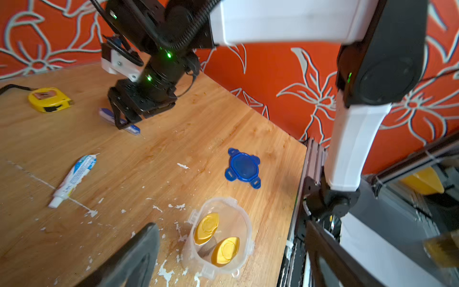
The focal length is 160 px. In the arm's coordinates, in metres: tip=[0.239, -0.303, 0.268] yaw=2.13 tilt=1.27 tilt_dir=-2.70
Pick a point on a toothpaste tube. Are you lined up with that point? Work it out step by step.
Toothpaste tube: at (82, 168)
Going straight down, the gripper lands at: (179, 279)
Gap right in the picture ~ -0.210 m
Gap up in the picture ~ 0.142 m
Picture right, in the arm's axes = (cos(yaw), sin(yaw)) = (cos(2.13), sin(2.13)) = (-0.531, 0.848)
Picture up, in the arm's axes = (-sin(yaw), cos(yaw)) = (-0.848, -0.531)
Move = gap right * picture right + gap up * picture up = -0.210 * (-0.531, 0.848) + 0.142 * (-0.848, -0.531) = (-0.009, -0.253) m
Target = tip + move = (0.239, -0.303) + (-0.009, -0.253) = (0.230, -0.556) m
Distance to move = sqrt((-0.009)**2 + (-0.253)**2) = 0.253 m
Lined up (within 0.02 m)? 0.253 >= 0.02, so no
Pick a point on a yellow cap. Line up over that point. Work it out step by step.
Yellow cap: at (208, 225)
Going straight down, the gripper lands at: (179, 279)
Gap right in the picture ~ 0.013 m
Gap up in the picture ~ 0.042 m
Picture right, in the arm's axes = (cos(yaw), sin(yaw)) = (cos(2.13), sin(2.13)) = (-0.531, 0.848)
Picture up, in the arm's axes = (-sin(yaw), cos(yaw)) = (-0.848, -0.531)
Move = gap right * picture right + gap up * picture up = 0.013 * (-0.531, 0.848) + 0.042 * (-0.848, -0.531) = (-0.043, -0.011) m
Target = tip + move = (0.239, -0.303) + (-0.043, -0.011) = (0.196, -0.314) m
Distance to move = sqrt((-0.043)**2 + (-0.011)**2) = 0.044 m
Lined up before the move (within 0.02 m)? 0.044 >= 0.02, so no
